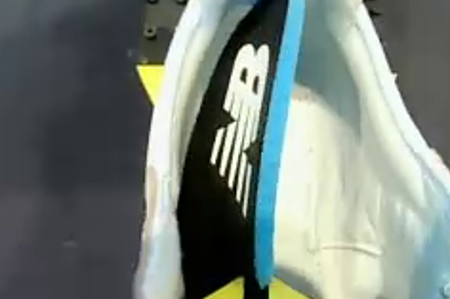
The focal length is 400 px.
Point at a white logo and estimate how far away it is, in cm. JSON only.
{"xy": [245, 88], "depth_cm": 11.9}
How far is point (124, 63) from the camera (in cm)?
23.0
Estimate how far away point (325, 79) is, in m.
0.14
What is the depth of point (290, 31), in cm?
11.2
